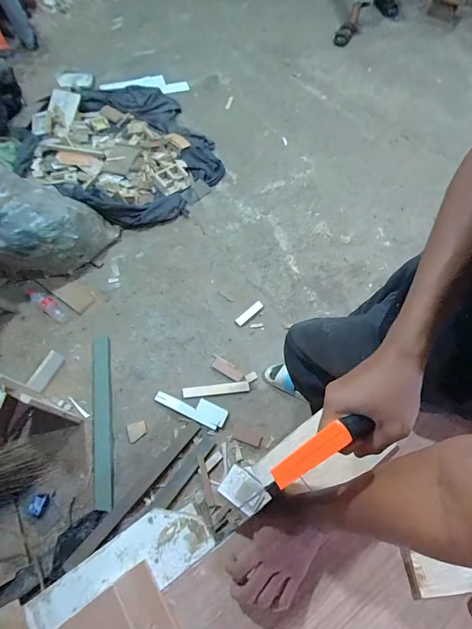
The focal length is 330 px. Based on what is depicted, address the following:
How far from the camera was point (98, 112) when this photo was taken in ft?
5.943

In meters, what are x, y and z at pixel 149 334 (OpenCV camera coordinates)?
(-0.366, 0.085, 1.382)

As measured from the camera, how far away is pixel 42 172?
1.628 meters

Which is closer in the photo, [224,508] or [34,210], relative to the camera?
[224,508]

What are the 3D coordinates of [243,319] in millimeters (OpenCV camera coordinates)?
(34, 23, 1412)

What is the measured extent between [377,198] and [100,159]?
1.459 m

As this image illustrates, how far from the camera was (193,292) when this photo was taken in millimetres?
1460

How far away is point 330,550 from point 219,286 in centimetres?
114.4

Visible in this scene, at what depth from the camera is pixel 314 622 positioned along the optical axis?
16.31 inches

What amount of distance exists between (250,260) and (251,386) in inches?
23.31

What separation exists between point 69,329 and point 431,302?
1392 mm

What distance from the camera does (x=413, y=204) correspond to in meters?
1.683

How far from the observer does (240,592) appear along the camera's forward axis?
1.305 feet

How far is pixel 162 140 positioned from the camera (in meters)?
1.824

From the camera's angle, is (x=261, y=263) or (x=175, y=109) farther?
(x=175, y=109)

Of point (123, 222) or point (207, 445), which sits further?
point (123, 222)

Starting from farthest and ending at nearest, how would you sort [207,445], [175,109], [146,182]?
[175,109] > [146,182] > [207,445]

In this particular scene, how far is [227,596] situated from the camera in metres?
0.425

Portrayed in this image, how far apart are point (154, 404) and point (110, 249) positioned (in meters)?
0.744

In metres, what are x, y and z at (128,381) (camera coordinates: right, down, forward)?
(-0.424, 0.266, 1.286)

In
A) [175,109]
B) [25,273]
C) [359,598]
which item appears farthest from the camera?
[175,109]

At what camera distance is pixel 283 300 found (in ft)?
4.727

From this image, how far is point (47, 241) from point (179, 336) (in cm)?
63.2
